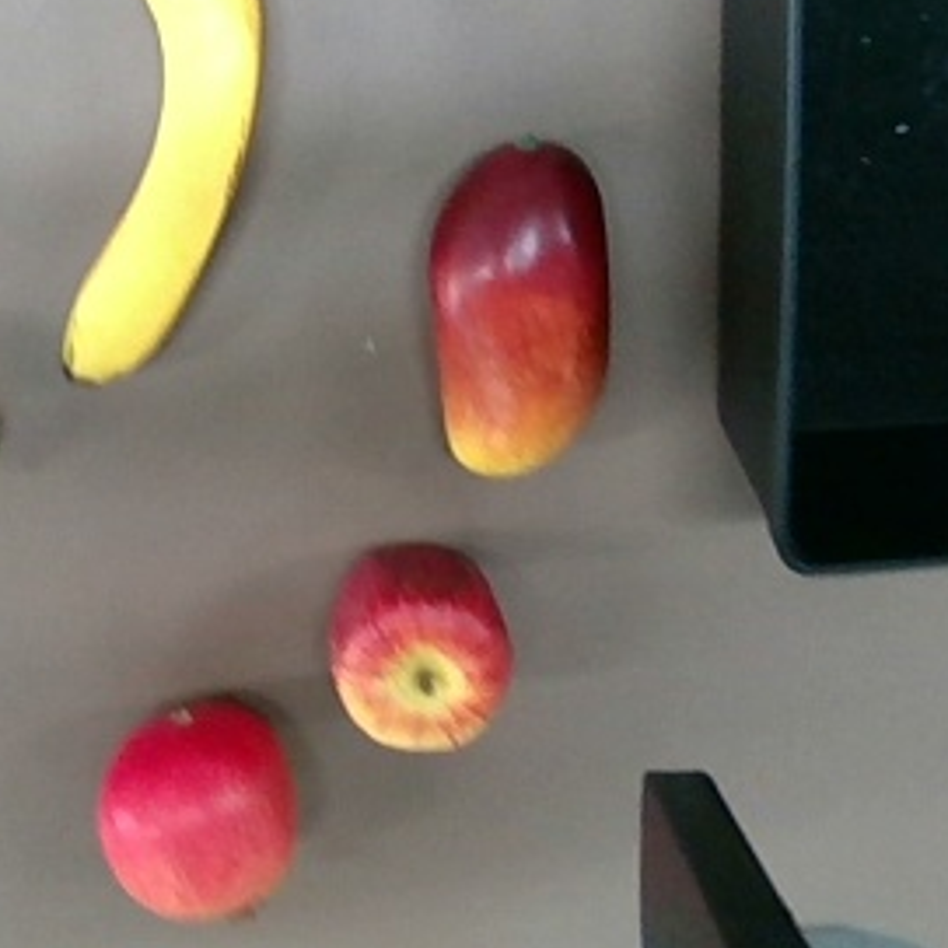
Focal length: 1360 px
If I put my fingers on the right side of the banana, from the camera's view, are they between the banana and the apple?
Yes
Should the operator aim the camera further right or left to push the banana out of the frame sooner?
Right
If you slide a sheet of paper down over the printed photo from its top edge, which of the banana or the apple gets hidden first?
The banana
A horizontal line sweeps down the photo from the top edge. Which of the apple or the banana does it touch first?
The banana
